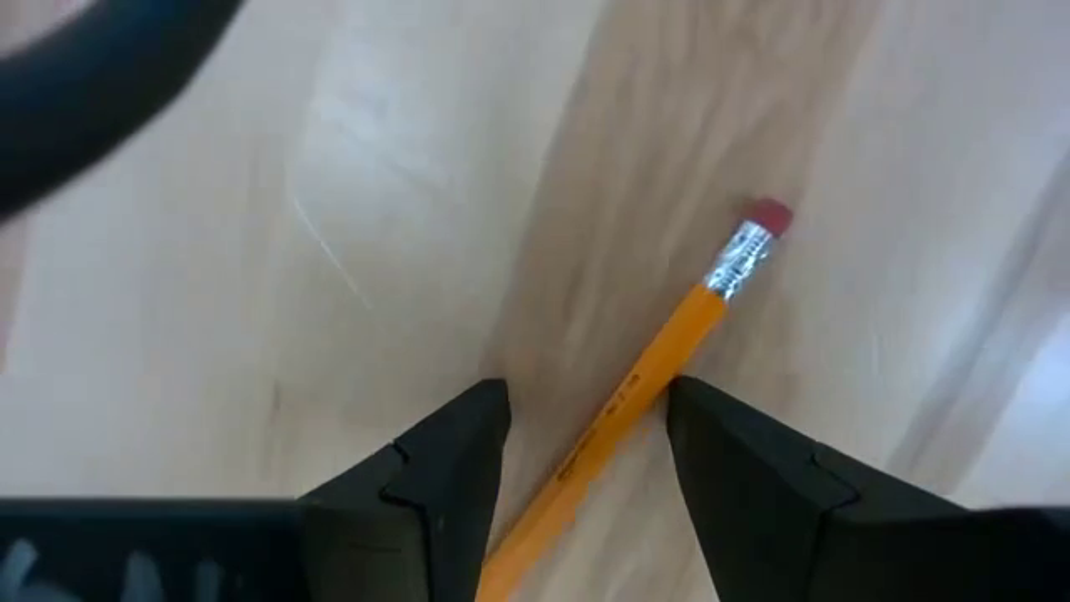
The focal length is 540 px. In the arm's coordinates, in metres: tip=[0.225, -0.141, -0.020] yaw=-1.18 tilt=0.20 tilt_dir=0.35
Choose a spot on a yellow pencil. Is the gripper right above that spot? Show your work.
Yellow pencil: pixel (669, 341)
Where the gripper would land: (588, 401)
Error right in the picture ~ 0.015 m
Error up in the picture ~ 0.015 m
Picture right, in the arm's axes = (cos(yaw), sin(yaw)) = (cos(-1.18), sin(-1.18)) = (0.381, -0.925)
Picture up, in the arm's axes = (-sin(yaw), cos(yaw)) = (0.925, 0.381)
Move = error right * picture right + error up * picture up = 0.015 * (0.381, -0.925) + 0.015 * (0.925, 0.381) = (0.020, -0.008) m
New position = tip + move = (0.225, -0.141) + (0.020, -0.008) = (0.245, -0.149) m
Distance to move = sqrt(0.020**2 + (-0.008)**2) = 0.022 m
Lined up (within 0.02 m)? 0.022 >= 0.02, so no
